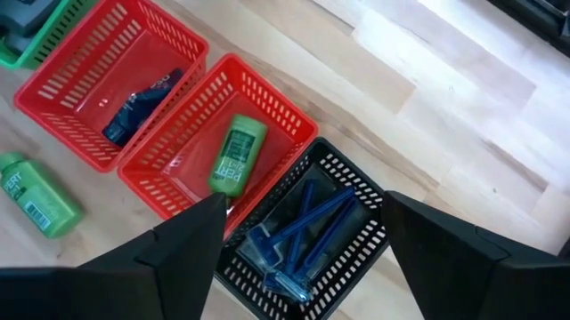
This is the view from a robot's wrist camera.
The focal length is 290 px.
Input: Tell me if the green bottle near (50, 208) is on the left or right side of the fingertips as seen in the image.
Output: left
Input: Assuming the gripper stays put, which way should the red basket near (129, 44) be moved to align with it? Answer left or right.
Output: right
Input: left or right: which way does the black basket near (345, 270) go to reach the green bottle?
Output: left
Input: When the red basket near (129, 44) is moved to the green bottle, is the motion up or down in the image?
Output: down
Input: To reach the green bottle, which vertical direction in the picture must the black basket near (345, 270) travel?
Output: up
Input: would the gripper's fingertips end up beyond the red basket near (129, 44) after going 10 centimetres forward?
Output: nope
